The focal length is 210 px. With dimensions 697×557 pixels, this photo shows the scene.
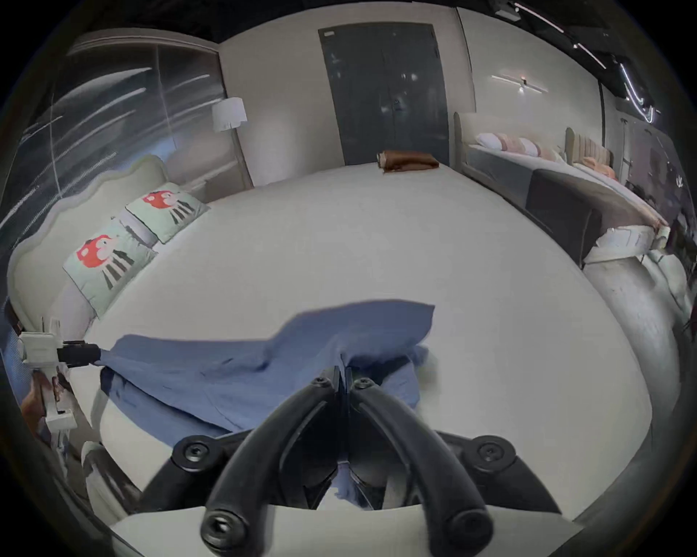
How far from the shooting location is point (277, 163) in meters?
2.438

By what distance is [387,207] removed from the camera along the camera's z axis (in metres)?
0.530

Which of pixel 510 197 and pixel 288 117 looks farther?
pixel 288 117

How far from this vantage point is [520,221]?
0.390 m

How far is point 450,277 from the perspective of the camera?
11.51 inches

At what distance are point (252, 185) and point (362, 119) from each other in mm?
1752

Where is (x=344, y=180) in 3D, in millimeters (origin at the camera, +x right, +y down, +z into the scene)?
(-18, -443, 849)

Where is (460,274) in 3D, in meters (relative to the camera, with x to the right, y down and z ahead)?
(0.175, -0.008, 0.292)

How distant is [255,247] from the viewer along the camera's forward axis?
477 mm

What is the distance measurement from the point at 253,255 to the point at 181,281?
229 millimetres

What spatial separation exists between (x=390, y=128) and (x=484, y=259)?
8.735 feet

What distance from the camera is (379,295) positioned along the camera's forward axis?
0.945ft

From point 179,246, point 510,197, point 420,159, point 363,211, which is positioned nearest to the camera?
point 363,211

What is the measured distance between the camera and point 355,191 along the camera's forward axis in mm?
680

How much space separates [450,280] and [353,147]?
2686 mm

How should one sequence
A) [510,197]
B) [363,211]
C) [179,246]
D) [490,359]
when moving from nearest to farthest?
[490,359] < [363,211] < [179,246] < [510,197]

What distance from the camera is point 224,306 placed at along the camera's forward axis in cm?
32.5

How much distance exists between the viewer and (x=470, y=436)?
0.131m

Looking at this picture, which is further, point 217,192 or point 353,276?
point 217,192

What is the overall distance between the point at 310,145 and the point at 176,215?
2062 mm

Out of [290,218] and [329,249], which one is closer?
[329,249]

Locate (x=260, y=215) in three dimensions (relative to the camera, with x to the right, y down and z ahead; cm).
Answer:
(-31.9, -23.4, 68.0)

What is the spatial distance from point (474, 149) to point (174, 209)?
9.419 ft
